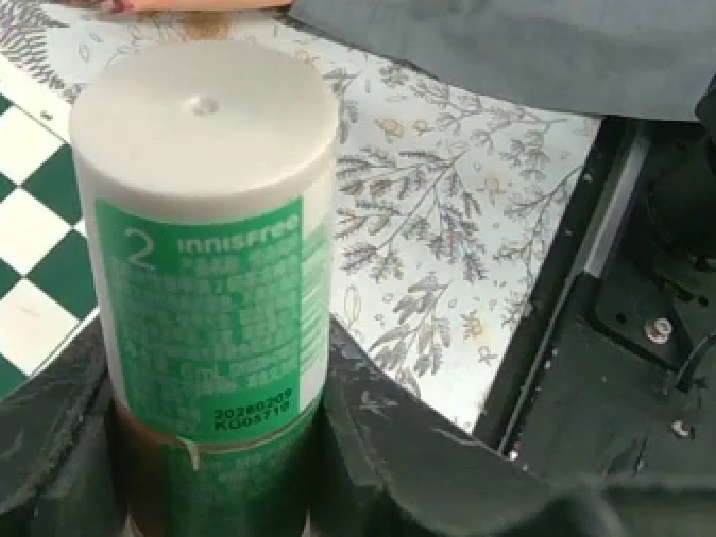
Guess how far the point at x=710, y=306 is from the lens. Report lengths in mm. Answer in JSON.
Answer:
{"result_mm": 546}
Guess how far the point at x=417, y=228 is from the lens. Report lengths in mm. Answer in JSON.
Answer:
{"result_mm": 523}
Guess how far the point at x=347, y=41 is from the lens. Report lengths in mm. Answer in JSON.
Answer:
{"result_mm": 564}
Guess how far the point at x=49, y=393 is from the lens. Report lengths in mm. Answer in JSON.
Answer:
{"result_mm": 99}
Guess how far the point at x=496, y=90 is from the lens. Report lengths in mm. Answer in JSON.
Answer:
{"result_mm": 585}
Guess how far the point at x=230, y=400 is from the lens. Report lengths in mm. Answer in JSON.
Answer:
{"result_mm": 85}
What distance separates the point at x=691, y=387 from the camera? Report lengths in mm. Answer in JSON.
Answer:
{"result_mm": 522}
